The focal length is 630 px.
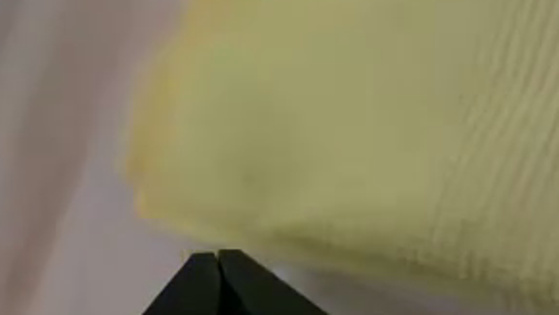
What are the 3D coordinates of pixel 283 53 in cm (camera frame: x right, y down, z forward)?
(0.0, -2.1, 13.0)

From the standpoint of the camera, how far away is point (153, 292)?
13.9cm

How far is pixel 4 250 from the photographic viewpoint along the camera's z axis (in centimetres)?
16.4

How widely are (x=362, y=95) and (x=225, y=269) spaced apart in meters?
0.04

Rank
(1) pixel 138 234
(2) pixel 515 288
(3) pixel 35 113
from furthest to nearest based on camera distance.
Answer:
1. (3) pixel 35 113
2. (1) pixel 138 234
3. (2) pixel 515 288

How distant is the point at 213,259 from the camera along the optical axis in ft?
0.33

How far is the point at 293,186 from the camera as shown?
0.402 feet

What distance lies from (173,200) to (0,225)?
0.06m

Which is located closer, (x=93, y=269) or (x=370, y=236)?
(x=370, y=236)

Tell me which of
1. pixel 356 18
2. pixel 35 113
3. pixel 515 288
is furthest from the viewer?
pixel 35 113

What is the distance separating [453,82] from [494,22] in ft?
0.04

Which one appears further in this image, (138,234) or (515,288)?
(138,234)

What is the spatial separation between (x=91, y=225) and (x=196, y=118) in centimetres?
4.0

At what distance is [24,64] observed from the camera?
0.17m

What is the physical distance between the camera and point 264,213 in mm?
125

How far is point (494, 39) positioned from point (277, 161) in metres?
0.04

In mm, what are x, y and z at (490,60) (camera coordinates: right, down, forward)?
(33, -16, 110)

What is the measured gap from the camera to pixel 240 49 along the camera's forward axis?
0.14m

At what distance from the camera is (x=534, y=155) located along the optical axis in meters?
0.10

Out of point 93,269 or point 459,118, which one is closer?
point 459,118

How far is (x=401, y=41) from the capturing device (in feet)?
0.39

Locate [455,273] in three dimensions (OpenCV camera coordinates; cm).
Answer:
(2.7, 1.9, 10.7)
